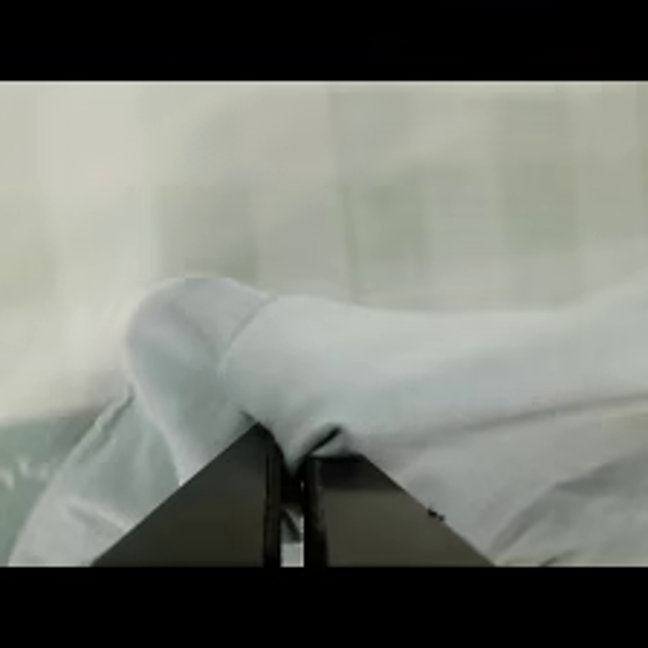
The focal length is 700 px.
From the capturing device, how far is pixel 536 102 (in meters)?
0.32

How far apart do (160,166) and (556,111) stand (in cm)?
18.4

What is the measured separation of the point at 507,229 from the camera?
317 mm

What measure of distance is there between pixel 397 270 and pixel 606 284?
10.9cm

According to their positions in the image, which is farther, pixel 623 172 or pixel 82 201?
pixel 623 172

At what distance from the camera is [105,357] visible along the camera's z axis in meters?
0.27

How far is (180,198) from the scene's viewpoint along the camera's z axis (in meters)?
0.28

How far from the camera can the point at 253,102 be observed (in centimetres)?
28.1

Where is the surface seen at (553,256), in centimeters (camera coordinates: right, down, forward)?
(11.8, -3.7, 32.5)

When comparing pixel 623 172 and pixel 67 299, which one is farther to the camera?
pixel 623 172

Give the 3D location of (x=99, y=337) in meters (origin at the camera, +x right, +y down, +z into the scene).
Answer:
(-0.078, 0.001, 0.268)

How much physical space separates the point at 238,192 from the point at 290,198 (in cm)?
2.2

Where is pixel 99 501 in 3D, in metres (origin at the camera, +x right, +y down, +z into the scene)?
(-0.077, 0.063, 0.264)

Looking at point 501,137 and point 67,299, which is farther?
point 501,137

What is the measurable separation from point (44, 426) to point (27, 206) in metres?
0.08

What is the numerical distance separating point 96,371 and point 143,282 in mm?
39

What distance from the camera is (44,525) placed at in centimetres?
26.1

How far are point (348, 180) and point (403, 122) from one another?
0.119 ft

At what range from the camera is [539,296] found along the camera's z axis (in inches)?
12.73

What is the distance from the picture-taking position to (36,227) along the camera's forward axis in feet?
0.85

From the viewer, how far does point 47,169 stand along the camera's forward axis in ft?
0.85
